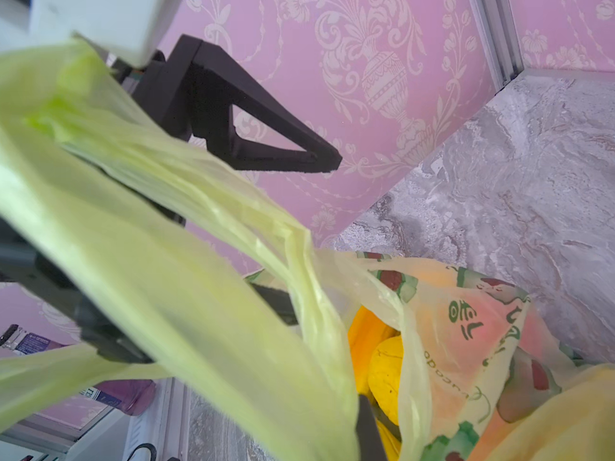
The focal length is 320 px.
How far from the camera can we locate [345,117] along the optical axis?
527 mm

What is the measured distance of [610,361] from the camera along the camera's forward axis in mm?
210

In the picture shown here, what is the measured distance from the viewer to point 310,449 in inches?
2.66

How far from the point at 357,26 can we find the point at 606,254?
42.2cm

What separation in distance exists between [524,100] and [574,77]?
65mm

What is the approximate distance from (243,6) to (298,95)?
0.409 feet

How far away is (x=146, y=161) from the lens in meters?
0.078

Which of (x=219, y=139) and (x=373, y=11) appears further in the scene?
(x=373, y=11)

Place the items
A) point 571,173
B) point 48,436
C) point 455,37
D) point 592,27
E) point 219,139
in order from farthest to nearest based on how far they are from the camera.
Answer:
point 48,436 > point 455,37 > point 592,27 > point 571,173 > point 219,139

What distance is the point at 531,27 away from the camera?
0.465 meters

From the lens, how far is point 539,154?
1.198 feet

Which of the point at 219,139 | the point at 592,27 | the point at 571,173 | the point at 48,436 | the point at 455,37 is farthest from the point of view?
the point at 48,436

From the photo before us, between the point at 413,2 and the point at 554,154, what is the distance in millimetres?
303

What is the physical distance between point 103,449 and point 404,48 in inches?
30.73

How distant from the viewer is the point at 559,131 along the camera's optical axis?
368 millimetres

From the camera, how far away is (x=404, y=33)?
0.491 metres

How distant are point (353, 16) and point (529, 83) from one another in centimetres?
28.7

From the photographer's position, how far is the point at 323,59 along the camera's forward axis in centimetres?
48.3

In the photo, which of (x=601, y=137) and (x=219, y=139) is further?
(x=601, y=137)

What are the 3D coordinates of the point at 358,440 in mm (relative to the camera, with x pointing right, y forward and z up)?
(12, 74, -46)

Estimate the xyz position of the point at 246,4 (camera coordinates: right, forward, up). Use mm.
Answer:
(-77, 436, 278)

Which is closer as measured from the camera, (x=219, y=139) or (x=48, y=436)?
(x=219, y=139)

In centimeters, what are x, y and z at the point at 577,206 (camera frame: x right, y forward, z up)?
(27.5, 29.5, 2.3)
